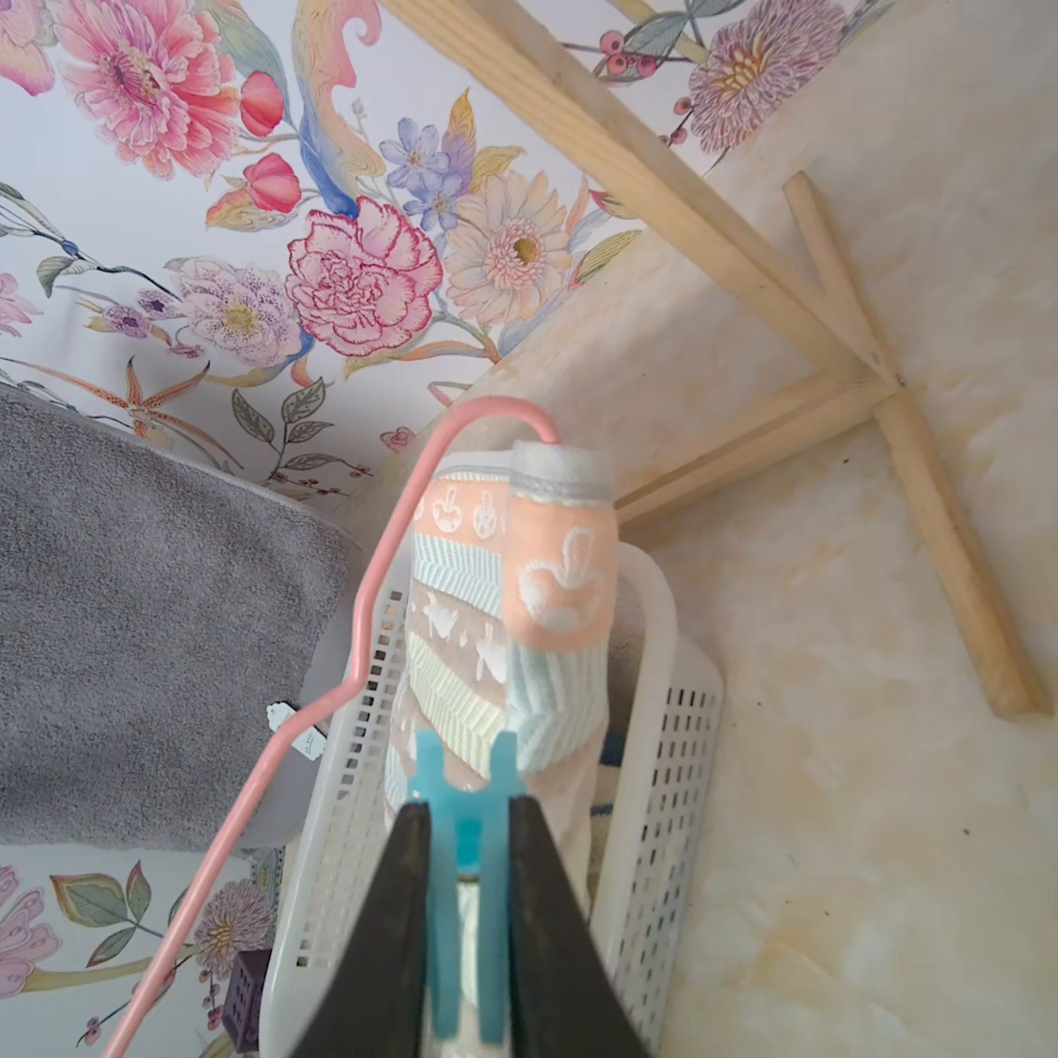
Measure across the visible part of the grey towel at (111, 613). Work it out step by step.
True size ≈ 35.3 cm
Opposite edges: (23, 843), (171, 459)
Size in pixels = √((171 − 23)² + (843 − 459)²) = 412 px
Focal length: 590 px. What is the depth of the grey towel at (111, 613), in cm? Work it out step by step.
Distance from the camera = focal length × true size / size in pixels = 590 × 35.3 / 412 = 50.6 cm
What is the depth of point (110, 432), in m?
0.455
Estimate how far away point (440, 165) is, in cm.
40.8
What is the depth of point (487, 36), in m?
0.143
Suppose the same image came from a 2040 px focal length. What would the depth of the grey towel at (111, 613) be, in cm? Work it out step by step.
Distance from the camera = focal length × true size / size in pixels = 2040 × 35.3 / 412 = 174.8 cm
